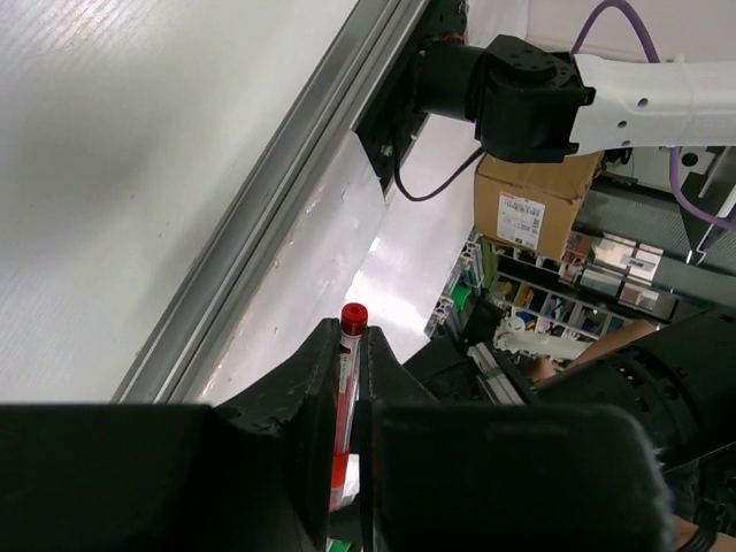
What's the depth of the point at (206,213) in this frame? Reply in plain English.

From the viewpoint of this photo, the point at (206,213) is 27 cm away.

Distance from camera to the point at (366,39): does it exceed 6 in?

yes

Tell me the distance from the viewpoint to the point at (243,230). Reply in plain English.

The z-distance from the camera to the point at (243,230) is 31 cm.

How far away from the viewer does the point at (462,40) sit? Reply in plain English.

The camera sees the point at (462,40) at a depth of 47 cm.

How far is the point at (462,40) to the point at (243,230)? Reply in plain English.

The distance of the point at (462,40) from the point at (243,230) is about 33 cm.

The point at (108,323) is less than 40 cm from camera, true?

yes

